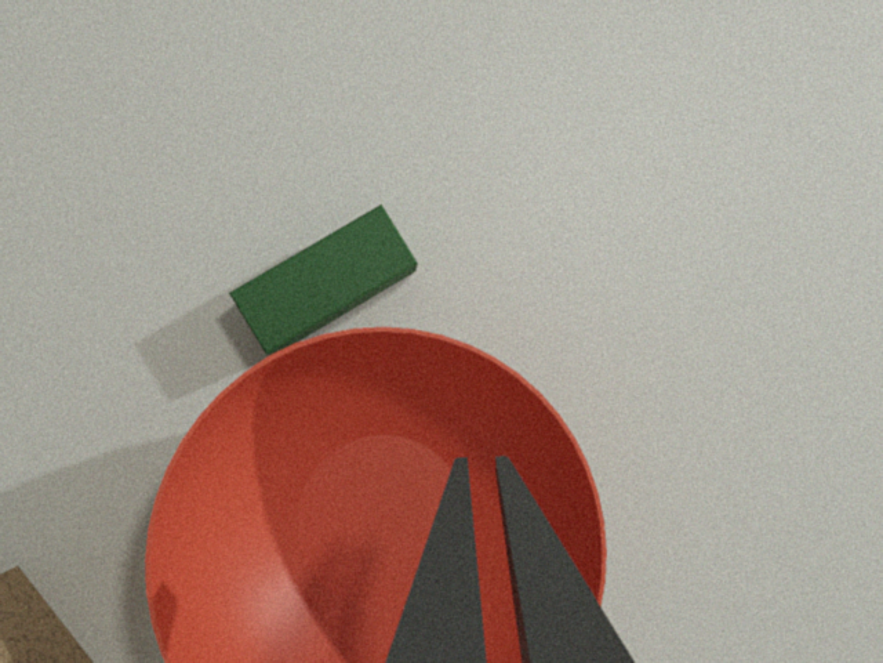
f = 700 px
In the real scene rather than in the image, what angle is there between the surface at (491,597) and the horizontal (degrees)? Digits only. 42
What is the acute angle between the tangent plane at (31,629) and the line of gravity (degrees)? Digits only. 0
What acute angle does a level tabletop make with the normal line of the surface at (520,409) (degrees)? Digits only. 22
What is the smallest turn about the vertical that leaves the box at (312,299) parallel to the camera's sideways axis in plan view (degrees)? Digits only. 32
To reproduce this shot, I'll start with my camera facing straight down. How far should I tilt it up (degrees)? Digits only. 6
